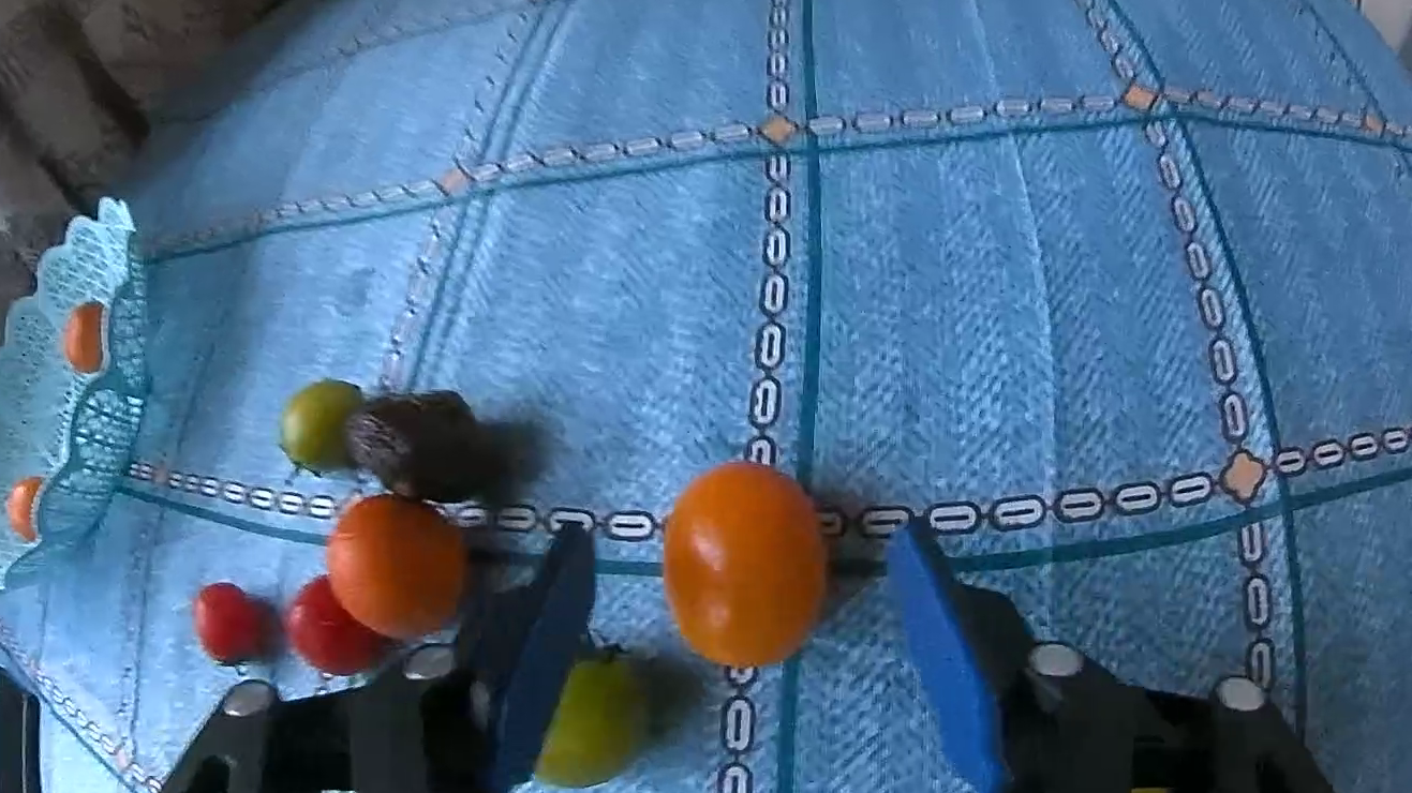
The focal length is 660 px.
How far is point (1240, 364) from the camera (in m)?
0.14
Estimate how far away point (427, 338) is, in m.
0.20
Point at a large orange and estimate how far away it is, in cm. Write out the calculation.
Position in the image: (746, 554)
Opposite edges: (664, 564), (826, 564)
Apparent size = 826 - 664 = 162 px
True size ≈ 3.3 cm
Depth = focal length · true size / apparent size = 660 · 3.3 / 162 = 13.4 cm
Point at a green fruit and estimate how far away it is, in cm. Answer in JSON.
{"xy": [311, 428], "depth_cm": 17.1}
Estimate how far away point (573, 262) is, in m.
0.20
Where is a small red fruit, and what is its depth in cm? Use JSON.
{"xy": [323, 631], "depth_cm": 14.1}
